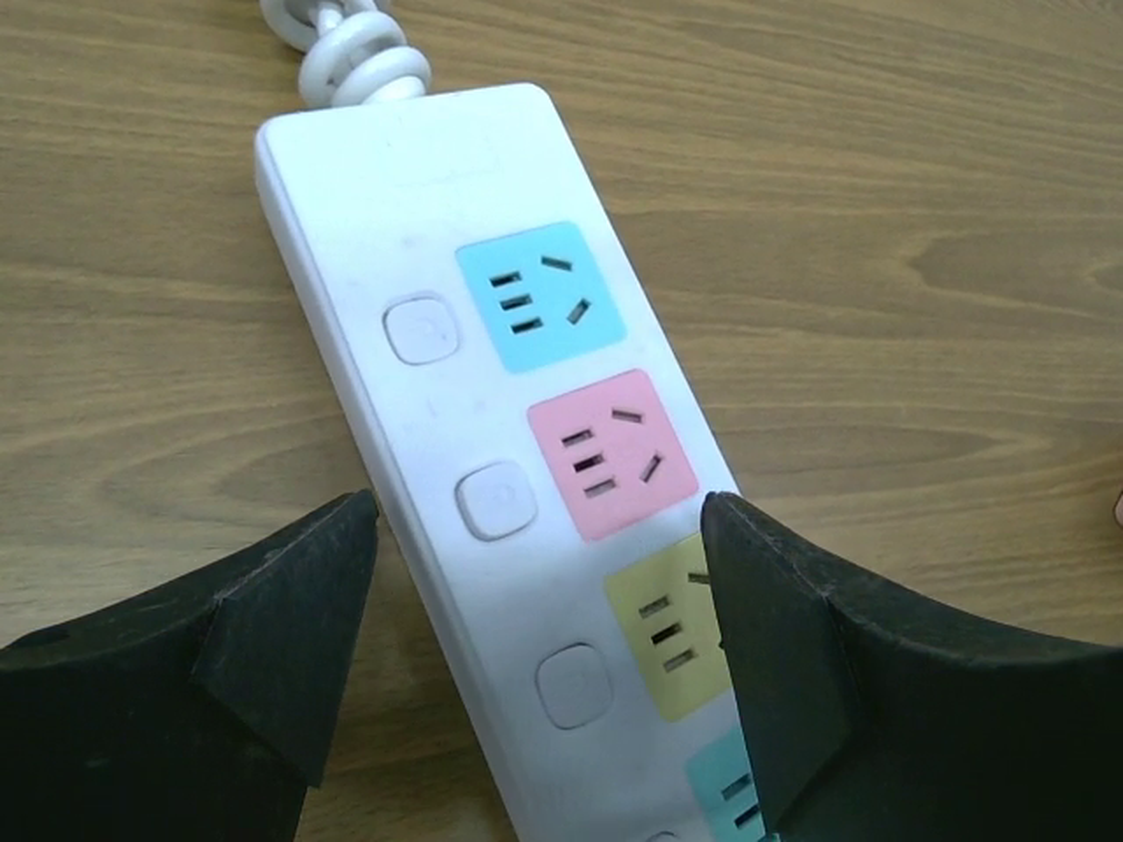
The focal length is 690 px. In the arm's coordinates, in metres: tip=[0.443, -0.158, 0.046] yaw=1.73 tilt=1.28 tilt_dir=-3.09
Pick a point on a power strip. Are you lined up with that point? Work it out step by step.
Power strip: pixel (539, 451)
Going straight down, the gripper lands at: (539, 505)
Gap right in the picture ~ 0.000 m
Gap up in the picture ~ 0.012 m
Picture right, in the arm's axes = (cos(yaw), sin(yaw)) = (cos(1.73), sin(1.73)) = (-0.159, 0.987)
Picture up, in the arm's axes = (-sin(yaw), cos(yaw)) = (-0.987, -0.159)
Move = gap right * picture right + gap up * picture up = 0.000 * (-0.159, 0.987) + 0.012 * (-0.987, -0.159) = (-0.012, -0.002) m
Goal = tip + move = (0.443, -0.158) + (-0.012, -0.002) = (0.431, -0.160) m
Distance to move = sqrt((-0.012)**2 + (-0.002)**2) = 0.012 m
Lined up (within 0.02 m)? 0.012 < 0.02, so yes
